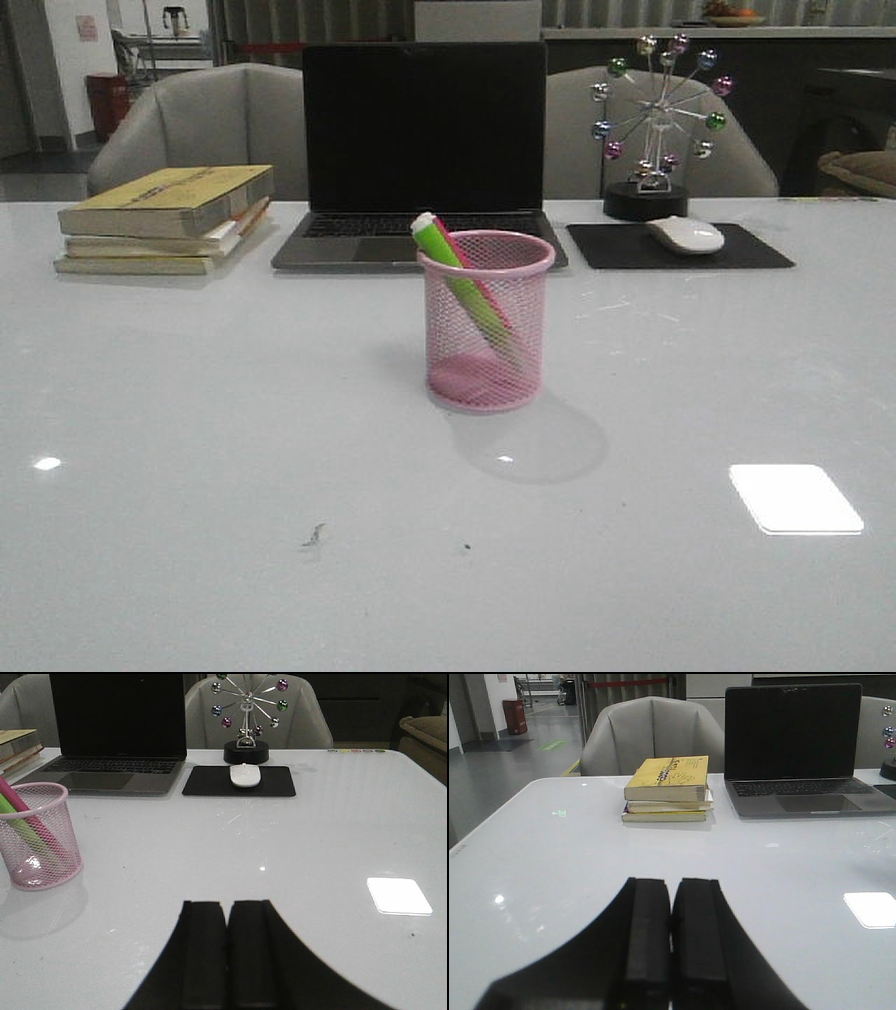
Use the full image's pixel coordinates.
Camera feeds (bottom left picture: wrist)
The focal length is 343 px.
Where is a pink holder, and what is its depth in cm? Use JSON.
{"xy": [36, 840], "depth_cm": 37.2}
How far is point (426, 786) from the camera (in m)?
0.648
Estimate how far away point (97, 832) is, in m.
0.514
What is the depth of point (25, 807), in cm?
38.5
